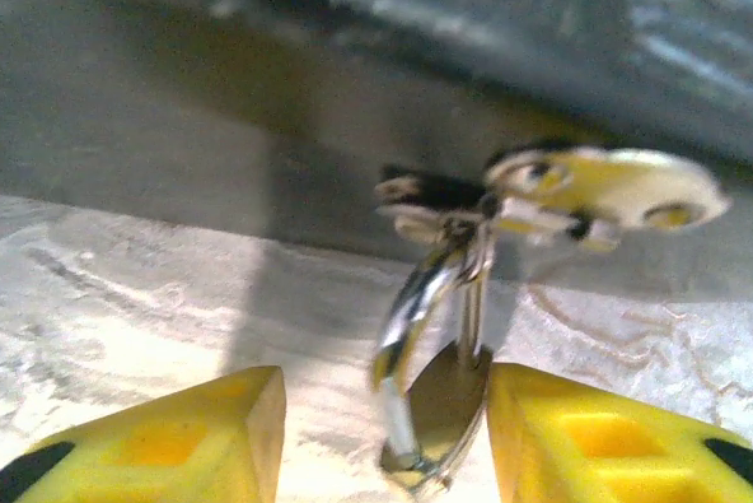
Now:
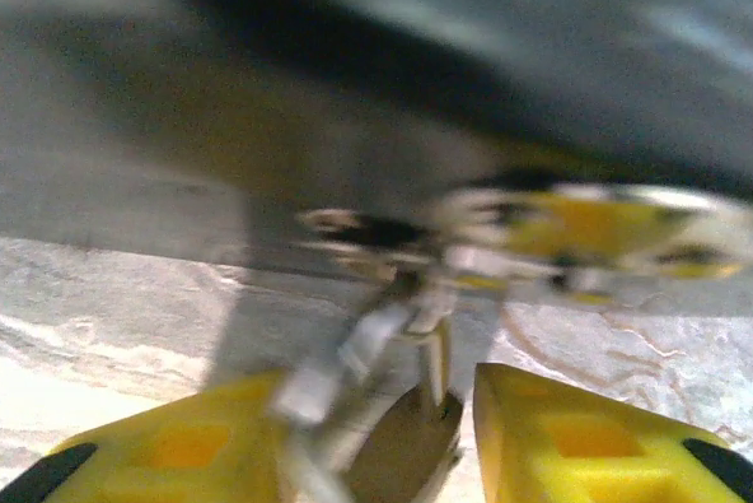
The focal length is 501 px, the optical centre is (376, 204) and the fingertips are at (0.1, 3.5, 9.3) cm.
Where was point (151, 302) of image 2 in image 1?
[227, 271]
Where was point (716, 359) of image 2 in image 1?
[726, 321]
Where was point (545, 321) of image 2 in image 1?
[566, 286]
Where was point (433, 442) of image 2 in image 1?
[473, 384]
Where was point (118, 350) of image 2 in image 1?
[203, 311]
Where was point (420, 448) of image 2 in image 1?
[459, 391]
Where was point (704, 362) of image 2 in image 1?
[714, 324]
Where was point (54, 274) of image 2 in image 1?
[147, 247]
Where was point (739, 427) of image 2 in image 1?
[749, 383]
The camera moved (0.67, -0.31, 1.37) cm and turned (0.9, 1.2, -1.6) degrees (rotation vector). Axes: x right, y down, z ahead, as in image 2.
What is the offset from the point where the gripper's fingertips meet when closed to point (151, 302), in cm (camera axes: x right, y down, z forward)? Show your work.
Match in image 1: (227, 271)
Lens distortion: small
With the camera's turn undone = (227, 271) rotated by (-0.9, -1.2, 1.6) degrees = (213, 275)
Shift in x = 213 − 151 = 62 px
Pixels from centre = 213 − 376 = -163 px
Depth = (focal length × move right − pixels from centre × move ahead) / shift = (501 × 0.67 − (-163) × 1.37) / 62 = (335.67 − (-223.31)) / 62 = 558.98 / 62 = 9.0 cm
Right of the camera = (x − centre x) × depth / focal length = (151 − 376) × 9.0 / 501 = -4.0 cm
Down from the camera = (y − centre y) × depth / focal length = (302 − 204) × 9.0 / 501 = 1.8 cm
From the fingertips = (right, down, depth) − fingertips = (-4.0, 1.8, 9.0) − (0.1, 3.5, 9.3) = (-4.1, -1.7, -0.3) cm
Between the fingers? maybe
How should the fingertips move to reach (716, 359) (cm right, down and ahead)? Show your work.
Match in image 1: (726, 321)
Lens distortion: small
With the camera's turn undone = (726, 321) rotated by (-0.9, -1.2, 1.6) degrees = (708, 337)
Shift in y = 337 − 359 = -22 px
Pixels from centre = 337 − 204 = 133 px
Depth = (focal length × move down − pixels from centre × move ahead) / shift = (501 × (-0.31) − 133 × 1.37) / (-22) = (-155.31 − 182.21) / (-22) = -337.52 / (-22) = 15.3 cm
Right of the camera ≈ 10.6 cm
Down from the camera ≈ 4.8 cm
From the fingertips = (right, down, depth) − fingertips = (10.6, 4.8, 15.3) − (0.1, 3.5, 9.3) = (10.5, 1.3, 6.0) cm
Between the fingers? no
